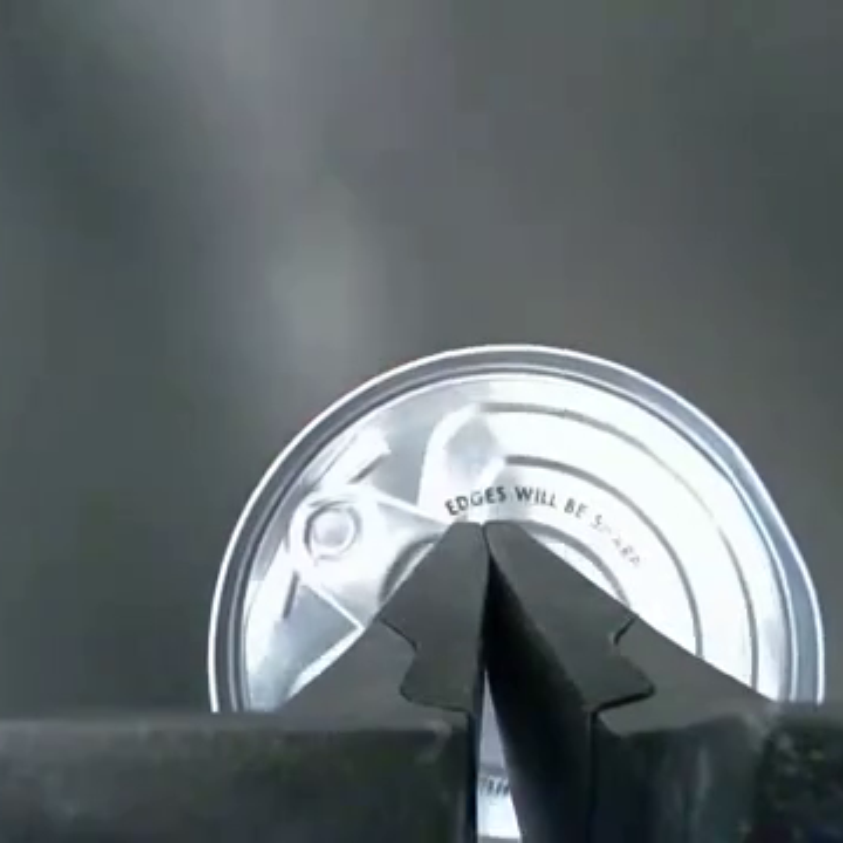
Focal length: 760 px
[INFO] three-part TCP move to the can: 8 mm to the right; 9 mm up; 28 mm forward
